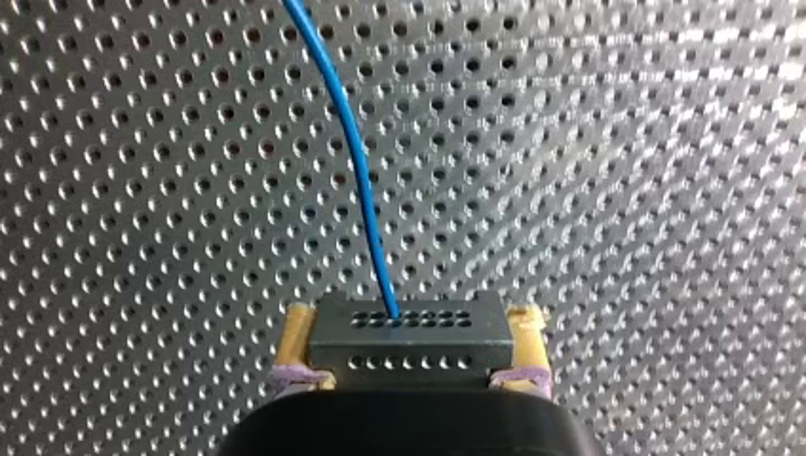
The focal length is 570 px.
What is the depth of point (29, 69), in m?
0.31
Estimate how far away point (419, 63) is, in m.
0.31
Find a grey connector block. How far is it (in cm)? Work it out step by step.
Pixel: (438, 348)
Endpoints: (312, 340), (512, 340)
Apparent span = 512 - 312 = 200 px
Actual span ~ 3.4 cm
Depth = focal length * actual span / apparent span = 570 * 3.4 / 200 = 9.7 cm
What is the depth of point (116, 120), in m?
0.32
